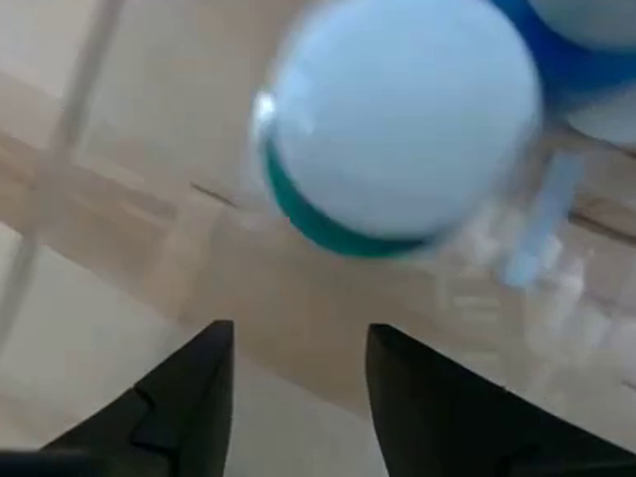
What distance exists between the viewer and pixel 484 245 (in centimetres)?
16.0

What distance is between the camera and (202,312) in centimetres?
16.1

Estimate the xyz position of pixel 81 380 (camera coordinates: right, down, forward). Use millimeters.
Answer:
(-75, 45, 162)

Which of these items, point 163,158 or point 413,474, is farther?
point 163,158

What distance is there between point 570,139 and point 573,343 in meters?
0.057

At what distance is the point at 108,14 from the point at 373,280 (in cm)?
11.5

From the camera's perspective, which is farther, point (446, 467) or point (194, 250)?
point (194, 250)

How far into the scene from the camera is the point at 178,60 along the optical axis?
0.160 m

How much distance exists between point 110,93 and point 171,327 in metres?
0.075

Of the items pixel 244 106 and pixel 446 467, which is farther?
pixel 244 106

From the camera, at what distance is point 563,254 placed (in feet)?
0.523

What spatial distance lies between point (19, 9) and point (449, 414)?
17.2 cm

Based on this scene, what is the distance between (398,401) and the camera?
0.089 m

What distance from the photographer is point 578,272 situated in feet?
0.523

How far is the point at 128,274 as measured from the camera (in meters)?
0.161

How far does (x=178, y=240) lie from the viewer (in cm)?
16.1

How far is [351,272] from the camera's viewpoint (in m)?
0.160

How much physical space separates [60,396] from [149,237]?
5.9 cm

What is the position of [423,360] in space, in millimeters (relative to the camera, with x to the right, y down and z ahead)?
(16, 19, 88)

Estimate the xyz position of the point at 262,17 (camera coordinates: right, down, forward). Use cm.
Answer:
(-1.7, -6.5, 16.0)

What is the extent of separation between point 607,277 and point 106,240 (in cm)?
14.6
